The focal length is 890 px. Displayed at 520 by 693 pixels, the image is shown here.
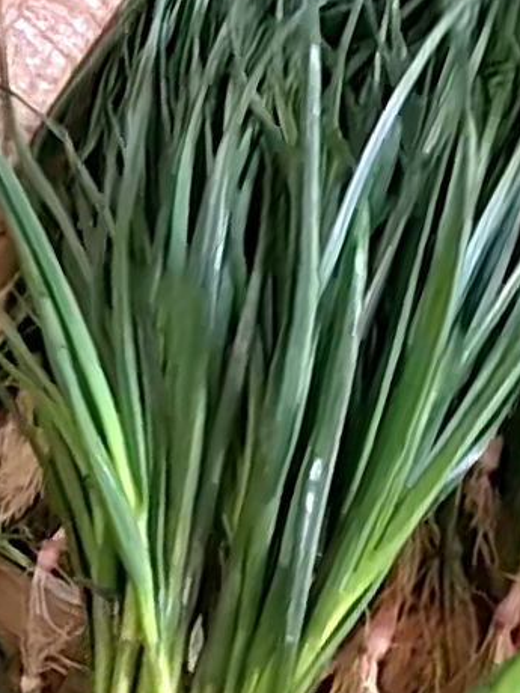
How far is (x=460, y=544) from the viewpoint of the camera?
1.397ft

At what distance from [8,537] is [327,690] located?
0.168 meters

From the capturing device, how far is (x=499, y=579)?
1.372 feet

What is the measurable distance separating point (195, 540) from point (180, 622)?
2.9 cm

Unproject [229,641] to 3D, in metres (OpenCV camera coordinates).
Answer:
(-0.011, 0.098, 0.301)

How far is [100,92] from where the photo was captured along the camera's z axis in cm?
53.9

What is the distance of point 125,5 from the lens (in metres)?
0.553

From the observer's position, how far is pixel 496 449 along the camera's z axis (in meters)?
0.432

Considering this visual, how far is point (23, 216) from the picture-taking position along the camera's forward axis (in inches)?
15.18

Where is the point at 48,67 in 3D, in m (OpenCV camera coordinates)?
(-0.129, -0.171, 0.532)

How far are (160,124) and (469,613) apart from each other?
0.306m

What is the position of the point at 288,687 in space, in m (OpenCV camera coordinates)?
(0.008, 0.104, 0.278)

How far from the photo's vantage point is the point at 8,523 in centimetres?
43.6

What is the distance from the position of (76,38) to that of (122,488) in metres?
0.336

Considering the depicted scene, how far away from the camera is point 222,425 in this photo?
34.6cm

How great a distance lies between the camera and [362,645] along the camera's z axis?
419 millimetres

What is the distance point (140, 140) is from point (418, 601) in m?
0.278
